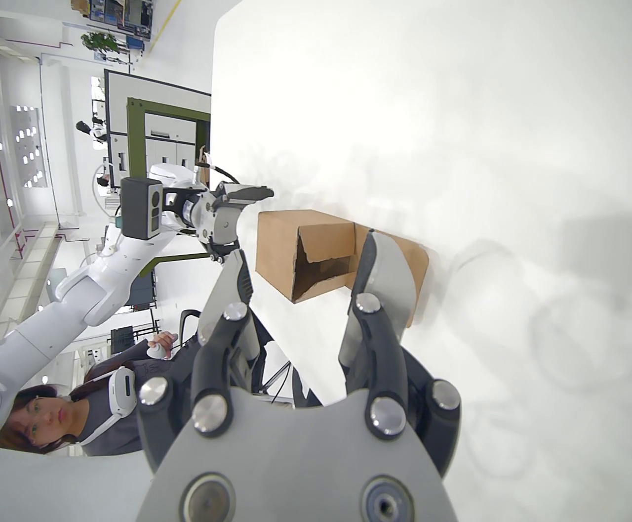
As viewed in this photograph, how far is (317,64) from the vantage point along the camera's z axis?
28.6 centimetres

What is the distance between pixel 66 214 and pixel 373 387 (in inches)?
315.26

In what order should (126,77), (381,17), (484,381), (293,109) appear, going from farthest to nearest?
(126,77) → (293,109) → (381,17) → (484,381)

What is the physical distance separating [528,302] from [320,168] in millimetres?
252

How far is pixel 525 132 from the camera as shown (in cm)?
14.2

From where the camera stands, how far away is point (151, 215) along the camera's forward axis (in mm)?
264

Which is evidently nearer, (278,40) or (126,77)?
(278,40)

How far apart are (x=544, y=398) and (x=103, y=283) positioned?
0.615m

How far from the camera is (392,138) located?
0.725 feet

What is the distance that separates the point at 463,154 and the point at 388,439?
198 mm

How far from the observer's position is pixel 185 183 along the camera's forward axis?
365 millimetres

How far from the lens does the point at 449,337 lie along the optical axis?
20.0 cm

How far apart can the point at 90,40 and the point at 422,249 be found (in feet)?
25.663

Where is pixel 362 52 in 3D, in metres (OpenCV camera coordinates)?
(0.057, -0.202, 0.233)

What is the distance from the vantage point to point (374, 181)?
24.5 centimetres

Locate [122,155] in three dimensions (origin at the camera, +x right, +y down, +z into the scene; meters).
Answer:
(-1.156, -0.574, 1.414)

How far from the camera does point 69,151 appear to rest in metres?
5.034

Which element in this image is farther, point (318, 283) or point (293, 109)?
point (293, 109)

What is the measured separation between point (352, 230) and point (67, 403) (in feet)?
3.504

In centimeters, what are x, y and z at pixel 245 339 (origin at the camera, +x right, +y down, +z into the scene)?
(-2.2, 3.2, 8.1)

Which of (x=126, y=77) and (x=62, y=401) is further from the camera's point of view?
(x=126, y=77)

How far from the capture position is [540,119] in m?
0.134

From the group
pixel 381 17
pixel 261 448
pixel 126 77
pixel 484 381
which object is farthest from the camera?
pixel 126 77
